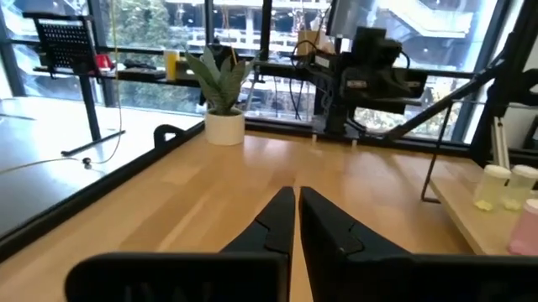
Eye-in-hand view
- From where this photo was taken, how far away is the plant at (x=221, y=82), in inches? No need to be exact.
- 25 inches or so.
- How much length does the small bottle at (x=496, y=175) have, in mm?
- around 66 millimetres
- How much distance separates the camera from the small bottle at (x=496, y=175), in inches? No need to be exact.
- Its depth is about 14 inches.
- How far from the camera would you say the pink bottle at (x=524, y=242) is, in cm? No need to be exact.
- Close to 30 centimetres.
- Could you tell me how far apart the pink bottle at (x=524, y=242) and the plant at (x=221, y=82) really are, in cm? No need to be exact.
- approx 58 centimetres
